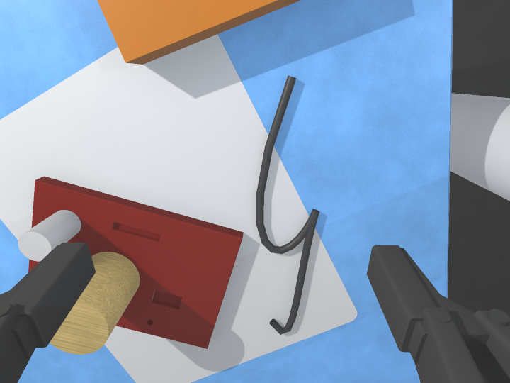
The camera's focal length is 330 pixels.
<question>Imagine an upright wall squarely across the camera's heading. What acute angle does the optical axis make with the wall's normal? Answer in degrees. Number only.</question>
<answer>71</answer>
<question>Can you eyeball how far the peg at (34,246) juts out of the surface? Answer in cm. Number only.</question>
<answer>4</answer>
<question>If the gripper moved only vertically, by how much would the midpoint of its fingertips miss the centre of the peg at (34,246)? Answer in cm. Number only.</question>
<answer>16</answer>
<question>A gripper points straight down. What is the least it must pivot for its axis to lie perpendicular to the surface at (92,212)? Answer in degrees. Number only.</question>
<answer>0</answer>
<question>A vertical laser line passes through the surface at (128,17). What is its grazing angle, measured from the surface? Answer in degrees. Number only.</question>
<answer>90</answer>
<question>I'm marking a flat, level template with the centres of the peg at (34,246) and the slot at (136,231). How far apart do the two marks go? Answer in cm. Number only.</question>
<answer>6</answer>
